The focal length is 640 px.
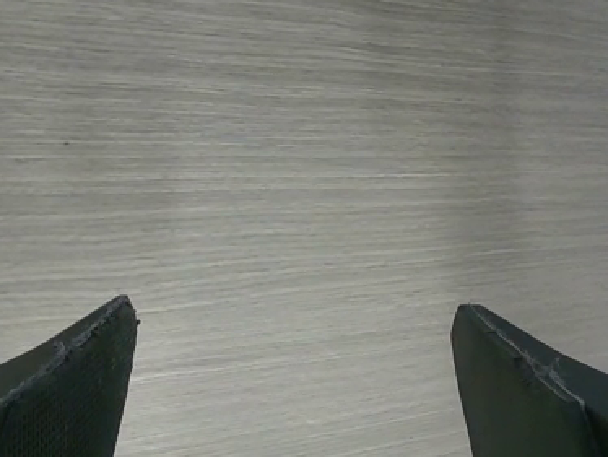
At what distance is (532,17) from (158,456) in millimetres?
355

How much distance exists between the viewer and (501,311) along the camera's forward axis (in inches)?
16.92

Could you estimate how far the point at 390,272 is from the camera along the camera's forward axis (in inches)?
15.38

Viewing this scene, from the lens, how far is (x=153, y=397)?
0.337 meters

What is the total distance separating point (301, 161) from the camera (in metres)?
0.360

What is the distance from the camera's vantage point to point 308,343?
0.372m

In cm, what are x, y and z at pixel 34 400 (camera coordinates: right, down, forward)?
(-3.9, 2.5, 9.2)

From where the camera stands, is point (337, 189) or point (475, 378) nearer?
point (475, 378)

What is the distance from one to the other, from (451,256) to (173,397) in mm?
192

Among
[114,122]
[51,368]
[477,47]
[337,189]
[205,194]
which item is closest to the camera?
[51,368]

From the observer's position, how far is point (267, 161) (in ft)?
1.153

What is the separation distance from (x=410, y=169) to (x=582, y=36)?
167 mm

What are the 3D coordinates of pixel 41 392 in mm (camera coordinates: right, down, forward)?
(-39, 24, 94)

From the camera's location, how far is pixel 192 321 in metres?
0.342

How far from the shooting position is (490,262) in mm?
422

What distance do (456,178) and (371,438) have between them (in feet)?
0.564

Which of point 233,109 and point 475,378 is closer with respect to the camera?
point 475,378

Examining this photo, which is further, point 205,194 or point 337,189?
point 337,189

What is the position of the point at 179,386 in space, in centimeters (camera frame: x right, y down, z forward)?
(-6.7, 8.5, 34.3)

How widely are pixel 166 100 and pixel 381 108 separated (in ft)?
0.415

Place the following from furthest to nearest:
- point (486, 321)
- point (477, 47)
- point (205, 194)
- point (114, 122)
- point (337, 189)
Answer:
point (477, 47) > point (337, 189) > point (205, 194) > point (114, 122) > point (486, 321)

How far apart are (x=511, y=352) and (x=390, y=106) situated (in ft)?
0.947

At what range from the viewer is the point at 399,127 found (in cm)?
38.4
